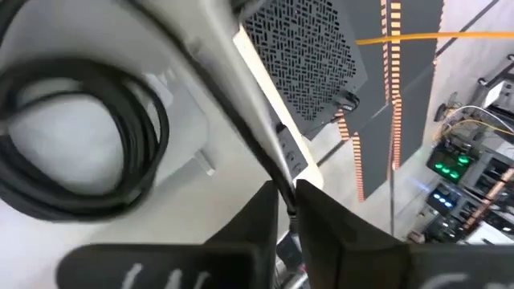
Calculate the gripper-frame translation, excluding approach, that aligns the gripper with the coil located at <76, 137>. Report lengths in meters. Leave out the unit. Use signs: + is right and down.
[-0.096, -0.017]
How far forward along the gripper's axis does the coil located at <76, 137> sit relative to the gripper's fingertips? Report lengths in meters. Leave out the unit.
0.018
